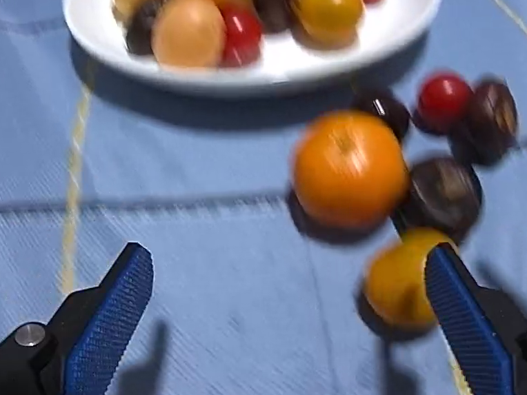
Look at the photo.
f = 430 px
If you walked around to the far side and faced the camera, would the large orange at (349, 163) be on your left or right relative to the red tomato at (445, 95)? Answer: Right
If the large orange at (349, 163) were moved to the other side of the red tomato at (445, 95), which way would it travel in the picture, left or right? Answer: Right
If this photo were flipped upside down, would the red tomato at (445, 95) appear above the large orange at (349, 163)? Answer: No
Once the picture is rotated 180 degrees, which would have the smaller top-origin y pixel value, the red tomato at (445, 95) or the large orange at (349, 163)? Answer: The large orange
